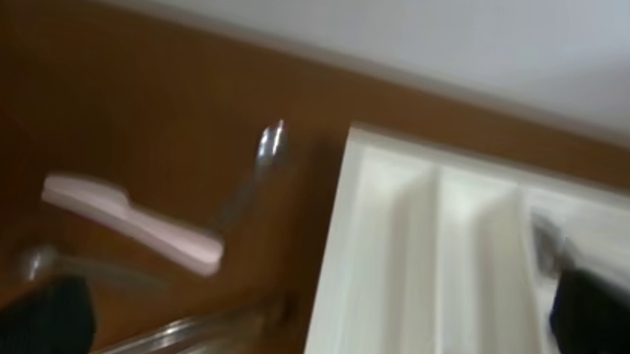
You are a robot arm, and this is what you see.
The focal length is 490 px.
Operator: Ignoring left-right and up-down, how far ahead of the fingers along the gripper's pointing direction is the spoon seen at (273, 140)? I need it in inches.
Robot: ~16 in
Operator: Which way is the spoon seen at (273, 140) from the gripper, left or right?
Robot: left
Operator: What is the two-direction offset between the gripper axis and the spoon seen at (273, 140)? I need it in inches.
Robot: left: 2 in and down: 7 in
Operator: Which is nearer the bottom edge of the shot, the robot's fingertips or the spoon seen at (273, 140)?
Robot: the robot's fingertips
